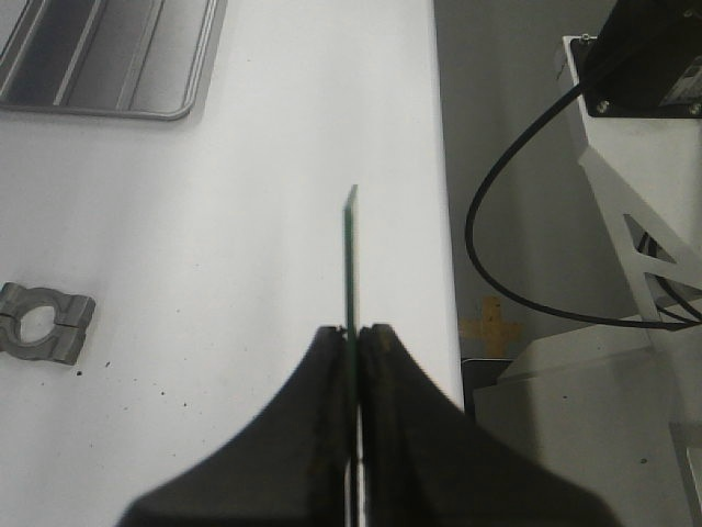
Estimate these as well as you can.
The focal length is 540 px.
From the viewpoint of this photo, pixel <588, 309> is 1147 mm away.
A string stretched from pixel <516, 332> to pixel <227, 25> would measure 895 mm.
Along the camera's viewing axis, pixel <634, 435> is 567 mm out.
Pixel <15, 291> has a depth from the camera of 309 mm.
